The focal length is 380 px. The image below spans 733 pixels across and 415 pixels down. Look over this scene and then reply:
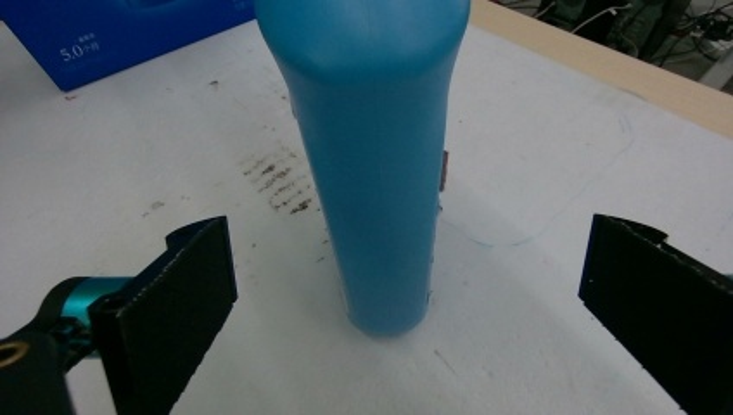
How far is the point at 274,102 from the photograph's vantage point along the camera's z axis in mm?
327

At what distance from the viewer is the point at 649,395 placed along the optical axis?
17.5 centimetres

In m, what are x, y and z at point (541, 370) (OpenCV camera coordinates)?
(0.087, 0.081, 0.184)

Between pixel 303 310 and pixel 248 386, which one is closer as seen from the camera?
pixel 248 386

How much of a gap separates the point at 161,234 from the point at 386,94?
0.721 feet

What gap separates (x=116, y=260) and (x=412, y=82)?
0.777ft

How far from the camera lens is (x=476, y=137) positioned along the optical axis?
286 mm

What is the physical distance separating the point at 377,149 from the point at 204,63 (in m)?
0.346

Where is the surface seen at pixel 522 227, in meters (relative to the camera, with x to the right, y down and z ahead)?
(0.098, 0.013, 0.235)

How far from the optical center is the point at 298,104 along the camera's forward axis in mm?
96

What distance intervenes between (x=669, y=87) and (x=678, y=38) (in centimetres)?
135.2

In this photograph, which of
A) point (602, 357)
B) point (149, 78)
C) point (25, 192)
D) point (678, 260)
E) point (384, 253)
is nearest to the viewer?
point (678, 260)

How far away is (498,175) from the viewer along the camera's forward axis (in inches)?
10.31

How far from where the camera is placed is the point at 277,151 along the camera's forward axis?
0.289 meters

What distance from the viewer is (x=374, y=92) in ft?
0.274

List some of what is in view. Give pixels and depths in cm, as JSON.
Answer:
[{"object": "bottle", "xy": [381, 173], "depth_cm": 10.4}]

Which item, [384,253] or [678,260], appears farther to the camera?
[384,253]

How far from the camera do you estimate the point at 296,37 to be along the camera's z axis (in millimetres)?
80
